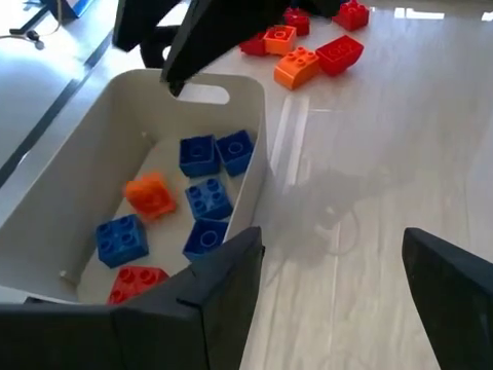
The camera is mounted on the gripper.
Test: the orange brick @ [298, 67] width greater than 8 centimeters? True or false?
false

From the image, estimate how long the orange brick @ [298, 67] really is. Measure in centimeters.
close to 5.2 centimeters

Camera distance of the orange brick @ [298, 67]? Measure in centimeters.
I'd estimate 37.4 centimeters.

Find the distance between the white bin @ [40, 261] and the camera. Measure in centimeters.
Roughly 23.1 centimeters.

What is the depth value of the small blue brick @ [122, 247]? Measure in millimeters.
Approximately 259 millimeters.

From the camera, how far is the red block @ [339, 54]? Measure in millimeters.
It's 382 millimeters away.

